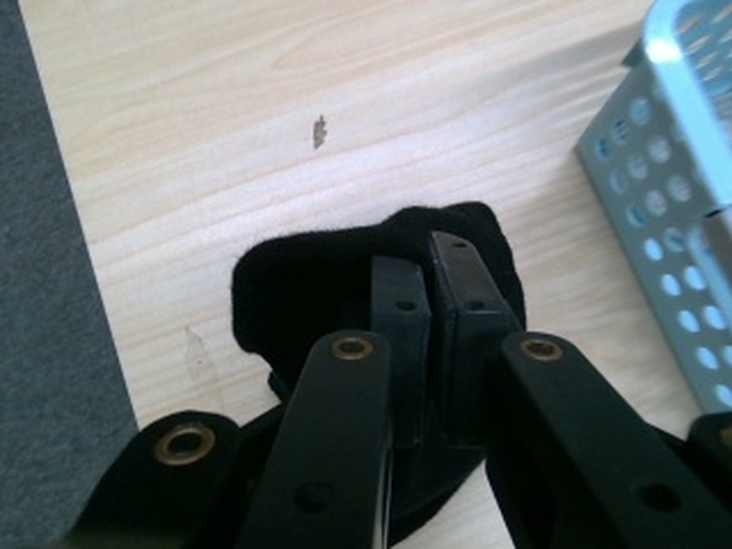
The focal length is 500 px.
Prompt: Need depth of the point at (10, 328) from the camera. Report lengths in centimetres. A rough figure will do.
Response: 86 centimetres

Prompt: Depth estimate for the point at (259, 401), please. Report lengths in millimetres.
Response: 205 millimetres

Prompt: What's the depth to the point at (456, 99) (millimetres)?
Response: 230 millimetres

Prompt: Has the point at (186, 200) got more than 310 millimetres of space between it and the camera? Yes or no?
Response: No

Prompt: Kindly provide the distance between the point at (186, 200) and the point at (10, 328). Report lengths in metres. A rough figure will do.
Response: 0.84 metres

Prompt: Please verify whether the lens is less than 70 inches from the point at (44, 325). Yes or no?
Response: Yes

